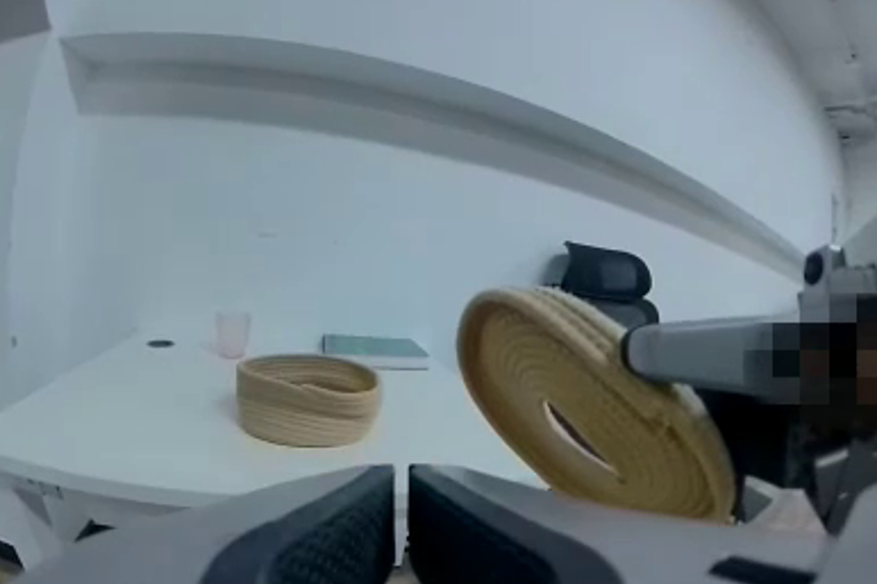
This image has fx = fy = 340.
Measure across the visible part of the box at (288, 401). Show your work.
Physical span: about 19.6 cm
Endpoints: (237, 401), (380, 401)
Apparent span = 380 - 237 = 143 px
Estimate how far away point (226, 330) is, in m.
0.708
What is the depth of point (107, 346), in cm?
76.8
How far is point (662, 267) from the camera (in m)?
1.203
